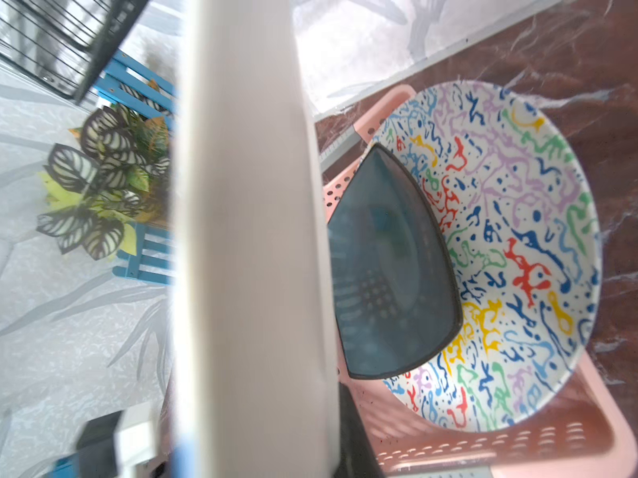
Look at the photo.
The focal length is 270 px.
- How far is the dark plate seen at 392,281 from where the picture was taken? Roughly is fine. Answer in a sentence.
- The camera is separated from the dark plate seen at 392,281 by 245 mm.
- How far is the colour-splattered plate seen at 516,249 from where the picture was taken? Roughly is fine. Answer in a sentence.
- The camera is separated from the colour-splattered plate seen at 516,249 by 161 mm.
- How far is the spot at pixel 159,379 from where the picture was taken? Roughly is fine. Answer in a sentence.
- The camera is separated from the spot at pixel 159,379 by 667 mm.
